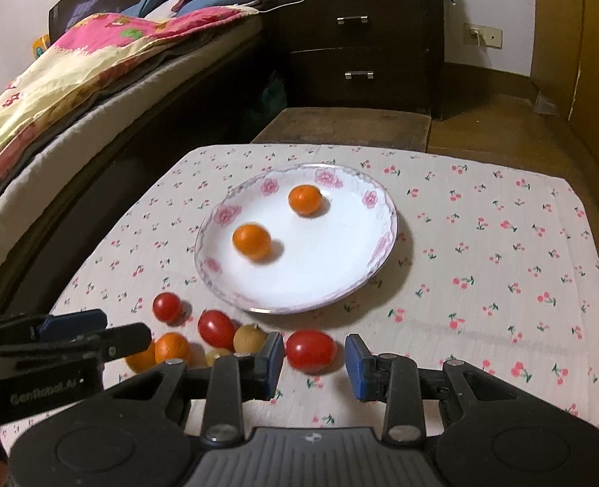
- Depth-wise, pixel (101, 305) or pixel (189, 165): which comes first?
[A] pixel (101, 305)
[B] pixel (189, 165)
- A
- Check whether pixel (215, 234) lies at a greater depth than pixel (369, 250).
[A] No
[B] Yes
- B
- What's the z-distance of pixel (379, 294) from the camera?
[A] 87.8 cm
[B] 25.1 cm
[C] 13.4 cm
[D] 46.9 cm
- B
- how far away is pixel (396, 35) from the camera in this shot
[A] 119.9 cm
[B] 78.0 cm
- B
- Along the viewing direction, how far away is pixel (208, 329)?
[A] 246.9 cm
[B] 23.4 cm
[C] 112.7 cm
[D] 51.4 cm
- B
